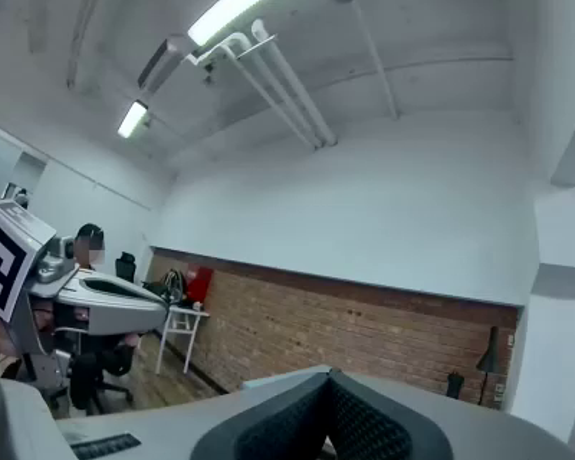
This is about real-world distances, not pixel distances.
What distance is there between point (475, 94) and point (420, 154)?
0.780 metres

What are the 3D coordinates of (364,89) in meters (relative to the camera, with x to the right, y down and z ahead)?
(0.663, -1.347, 1.825)

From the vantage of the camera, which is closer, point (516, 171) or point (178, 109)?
point (516, 171)

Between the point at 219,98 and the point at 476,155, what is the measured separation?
9.132 ft

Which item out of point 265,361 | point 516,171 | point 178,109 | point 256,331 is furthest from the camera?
point 178,109

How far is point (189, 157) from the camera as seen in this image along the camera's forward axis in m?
4.072

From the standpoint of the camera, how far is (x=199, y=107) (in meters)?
2.782

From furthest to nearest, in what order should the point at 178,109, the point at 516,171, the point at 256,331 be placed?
the point at 178,109, the point at 256,331, the point at 516,171

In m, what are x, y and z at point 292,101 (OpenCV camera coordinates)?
(0.014, -1.228, 1.982)

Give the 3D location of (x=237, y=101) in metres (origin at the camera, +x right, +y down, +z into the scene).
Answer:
(-0.627, -1.545, 2.516)

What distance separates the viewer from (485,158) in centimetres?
118.6

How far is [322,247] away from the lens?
1.734 metres

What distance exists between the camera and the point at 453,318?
1045 mm

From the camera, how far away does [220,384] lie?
1989mm

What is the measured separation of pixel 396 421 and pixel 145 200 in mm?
5402

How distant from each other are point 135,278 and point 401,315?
16.345ft

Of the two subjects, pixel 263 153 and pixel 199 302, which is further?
pixel 263 153

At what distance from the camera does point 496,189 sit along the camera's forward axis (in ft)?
3.491

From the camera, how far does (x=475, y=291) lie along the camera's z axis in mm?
937

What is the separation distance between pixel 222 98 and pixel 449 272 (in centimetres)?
297.3

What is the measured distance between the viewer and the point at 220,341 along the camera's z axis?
87.69 inches

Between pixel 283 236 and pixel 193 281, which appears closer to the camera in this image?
pixel 283 236

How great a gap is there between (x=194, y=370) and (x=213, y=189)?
2.563 metres
